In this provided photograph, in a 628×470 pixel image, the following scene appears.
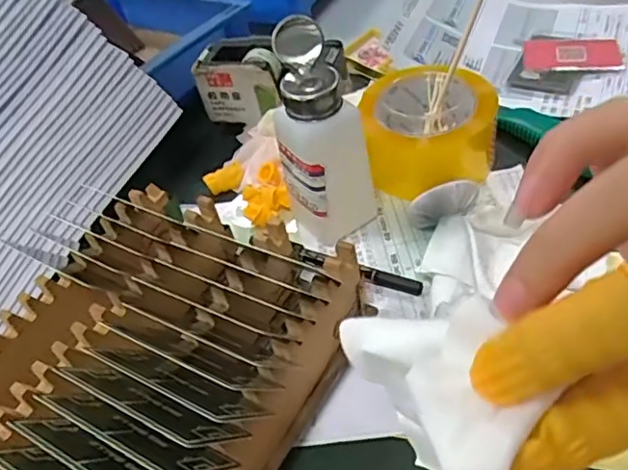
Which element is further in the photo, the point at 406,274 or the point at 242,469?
the point at 406,274

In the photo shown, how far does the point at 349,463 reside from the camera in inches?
12.72

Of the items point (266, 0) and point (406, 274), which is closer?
point (406, 274)

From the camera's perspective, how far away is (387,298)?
1.319ft

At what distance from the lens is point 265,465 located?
1.035 feet

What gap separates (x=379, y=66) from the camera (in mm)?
593

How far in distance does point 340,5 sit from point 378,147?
0.417 m

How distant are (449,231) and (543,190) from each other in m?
0.246

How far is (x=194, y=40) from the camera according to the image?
0.550 metres

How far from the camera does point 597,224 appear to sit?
13.6cm

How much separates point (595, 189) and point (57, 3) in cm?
43.1

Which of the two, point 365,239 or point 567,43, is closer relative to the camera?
point 365,239

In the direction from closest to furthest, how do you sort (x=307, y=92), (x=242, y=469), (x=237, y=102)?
(x=242, y=469) < (x=307, y=92) < (x=237, y=102)

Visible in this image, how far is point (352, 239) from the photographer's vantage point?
44.9cm

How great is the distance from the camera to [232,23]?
0.565 m

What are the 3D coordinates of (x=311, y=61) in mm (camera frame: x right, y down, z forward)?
(-2, -115, 383)

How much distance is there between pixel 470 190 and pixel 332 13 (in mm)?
462

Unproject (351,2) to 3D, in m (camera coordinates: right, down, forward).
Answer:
(0.050, -0.316, 0.786)

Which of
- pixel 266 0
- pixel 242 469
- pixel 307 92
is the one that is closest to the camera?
pixel 242 469

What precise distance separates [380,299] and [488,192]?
0.134 meters

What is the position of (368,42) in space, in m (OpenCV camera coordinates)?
(0.059, -0.207, 0.625)

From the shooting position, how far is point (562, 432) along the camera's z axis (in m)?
0.141

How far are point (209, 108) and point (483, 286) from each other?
1.000ft
